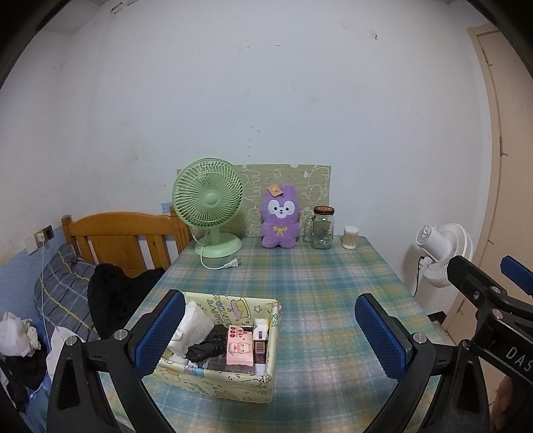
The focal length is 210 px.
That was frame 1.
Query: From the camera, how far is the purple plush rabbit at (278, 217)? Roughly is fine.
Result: 691 mm
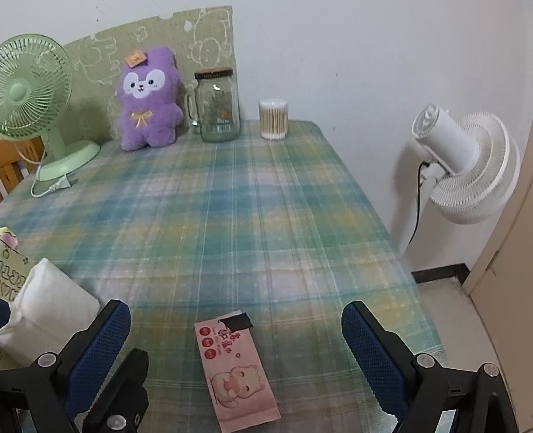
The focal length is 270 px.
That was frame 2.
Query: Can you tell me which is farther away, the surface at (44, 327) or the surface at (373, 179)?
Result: The surface at (373, 179)
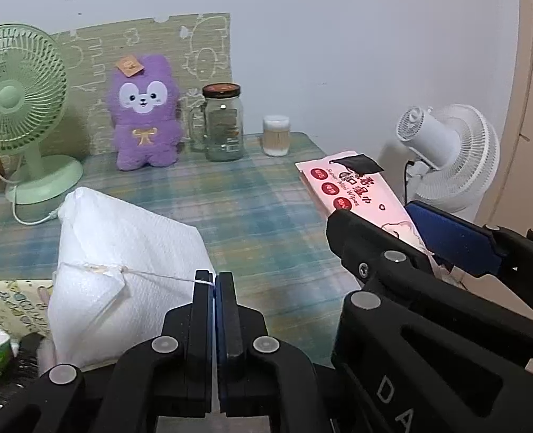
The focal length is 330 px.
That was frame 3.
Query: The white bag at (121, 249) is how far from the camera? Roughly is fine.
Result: 103 mm
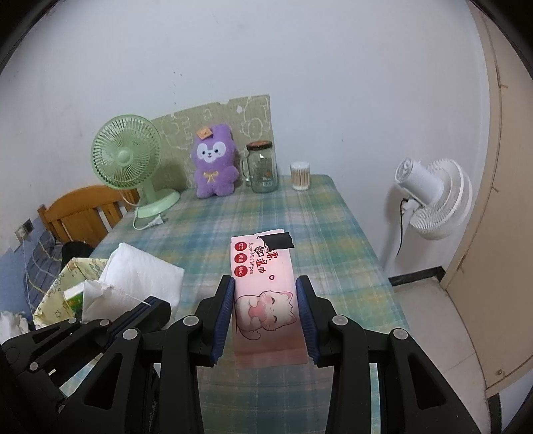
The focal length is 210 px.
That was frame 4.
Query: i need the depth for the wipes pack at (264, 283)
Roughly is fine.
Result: 119 mm
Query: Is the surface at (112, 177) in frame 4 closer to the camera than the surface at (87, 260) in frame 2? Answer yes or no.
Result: No
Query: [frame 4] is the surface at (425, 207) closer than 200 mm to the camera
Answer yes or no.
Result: No
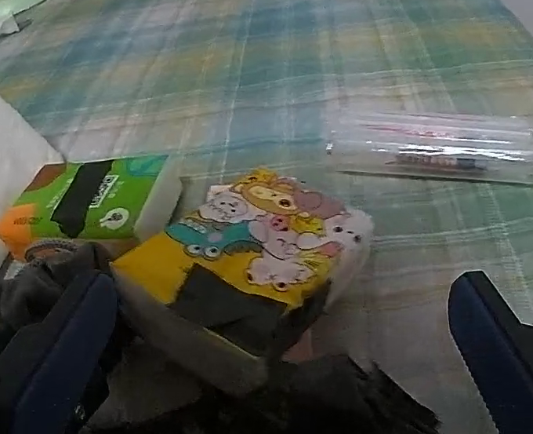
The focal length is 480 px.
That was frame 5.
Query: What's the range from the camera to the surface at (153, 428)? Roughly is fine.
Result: 127 mm
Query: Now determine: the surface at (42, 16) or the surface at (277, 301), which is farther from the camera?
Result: The surface at (42, 16)
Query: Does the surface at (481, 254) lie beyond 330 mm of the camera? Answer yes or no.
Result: No
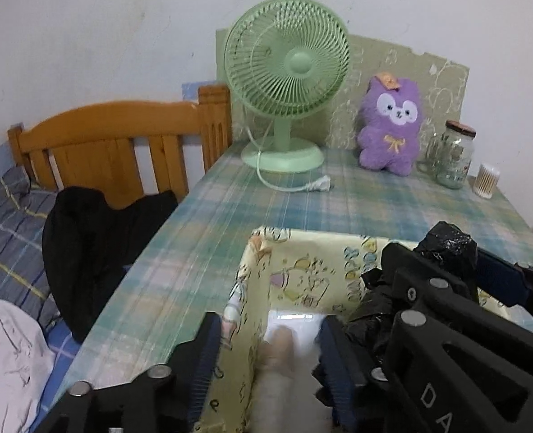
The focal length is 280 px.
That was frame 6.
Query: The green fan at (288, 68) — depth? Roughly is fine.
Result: 374 mm
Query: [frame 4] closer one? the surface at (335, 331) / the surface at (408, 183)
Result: The surface at (335, 331)
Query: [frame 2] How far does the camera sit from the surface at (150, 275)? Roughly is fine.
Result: 239 mm
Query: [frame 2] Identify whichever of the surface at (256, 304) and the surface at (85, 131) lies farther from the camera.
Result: The surface at (85, 131)
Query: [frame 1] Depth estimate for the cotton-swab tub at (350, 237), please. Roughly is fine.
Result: 683 mm
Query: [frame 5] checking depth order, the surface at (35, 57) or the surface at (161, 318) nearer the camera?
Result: The surface at (161, 318)
